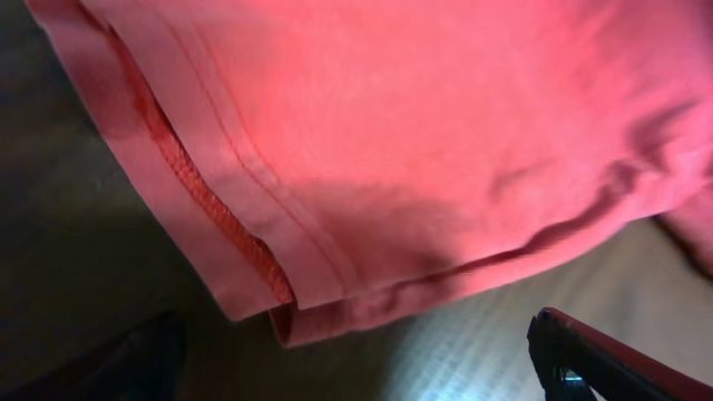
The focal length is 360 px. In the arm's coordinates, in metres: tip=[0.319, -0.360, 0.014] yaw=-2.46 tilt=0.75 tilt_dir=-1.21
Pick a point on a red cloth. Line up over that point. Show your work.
Red cloth: pixel (431, 140)
Going straight down, the gripper lands at: (339, 322)
Offset right in the image: about 0.034 m
Offset up in the image: about 0.065 m
Image right, in the arm's axes = (cos(yaw), sin(yaw)) = (cos(-2.46), sin(-2.46)) = (-0.777, -0.630)
Image up, in the arm's axes = (-sin(yaw), cos(yaw)) = (0.630, -0.777)
Move = offset right * image right + offset up * image up = 0.034 * (-0.777, -0.630) + 0.065 * (0.630, -0.777) = (0.015, -0.072) m
Goal = tip + move = (0.319, -0.360) + (0.015, -0.072) = (0.334, -0.432) m
Distance to move = sqrt(0.015^2 + (-0.072)^2) = 0.074 m
Lined up before the move (within 0.02 m)? 0.074 >= 0.02, so no
